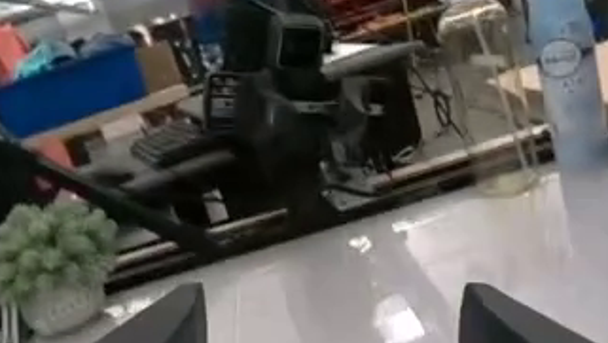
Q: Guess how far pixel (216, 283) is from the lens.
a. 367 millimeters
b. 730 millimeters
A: b. 730 millimeters
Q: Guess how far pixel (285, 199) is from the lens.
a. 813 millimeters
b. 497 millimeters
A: a. 813 millimeters
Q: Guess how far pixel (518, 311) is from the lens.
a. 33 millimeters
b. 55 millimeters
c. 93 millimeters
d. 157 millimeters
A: c. 93 millimeters
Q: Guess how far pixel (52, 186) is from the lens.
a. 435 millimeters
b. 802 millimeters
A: b. 802 millimeters
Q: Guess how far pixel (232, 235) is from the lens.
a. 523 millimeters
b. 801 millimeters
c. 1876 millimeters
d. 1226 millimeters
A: b. 801 millimeters
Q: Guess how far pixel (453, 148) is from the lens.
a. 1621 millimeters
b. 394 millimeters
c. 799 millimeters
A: c. 799 millimeters
